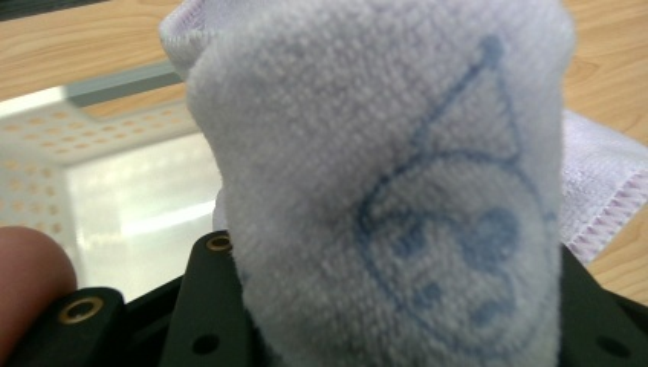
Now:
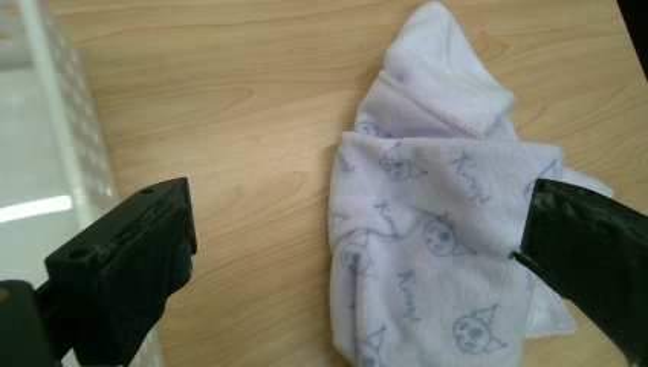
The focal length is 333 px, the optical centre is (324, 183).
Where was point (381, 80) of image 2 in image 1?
hidden
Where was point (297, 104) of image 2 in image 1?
hidden
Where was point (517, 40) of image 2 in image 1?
[609, 59]
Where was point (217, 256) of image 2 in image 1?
hidden
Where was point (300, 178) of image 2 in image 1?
hidden
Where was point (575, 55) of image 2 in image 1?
out of view
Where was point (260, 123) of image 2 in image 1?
hidden
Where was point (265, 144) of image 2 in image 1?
hidden
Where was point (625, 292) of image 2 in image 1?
on the gripper
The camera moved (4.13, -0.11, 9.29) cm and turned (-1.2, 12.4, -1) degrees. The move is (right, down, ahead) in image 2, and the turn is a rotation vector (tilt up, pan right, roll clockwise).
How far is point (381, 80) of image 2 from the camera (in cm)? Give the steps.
Same point in image 1: hidden, so can't triangulate
Estimated depth ≈ 21.4 cm
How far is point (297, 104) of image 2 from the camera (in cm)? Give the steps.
Same point in image 1: hidden, so can't triangulate
Estimated depth ≈ 22.9 cm
